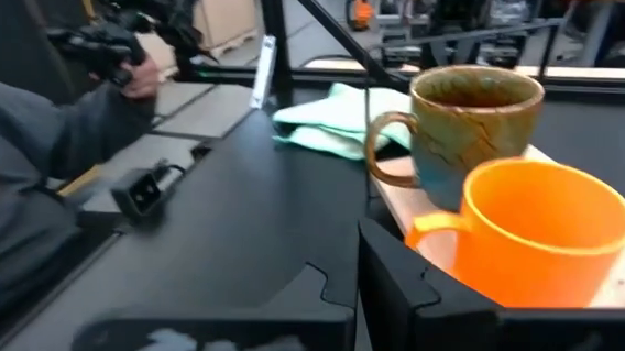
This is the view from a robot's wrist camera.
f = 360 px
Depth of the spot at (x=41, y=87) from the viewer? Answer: 90.1 in
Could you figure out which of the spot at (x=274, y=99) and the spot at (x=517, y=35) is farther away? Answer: the spot at (x=274, y=99)
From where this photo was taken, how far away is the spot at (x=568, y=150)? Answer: 19.1 in
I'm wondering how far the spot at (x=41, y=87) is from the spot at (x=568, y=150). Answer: 110.6 in
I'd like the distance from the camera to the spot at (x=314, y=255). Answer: 14.3 in
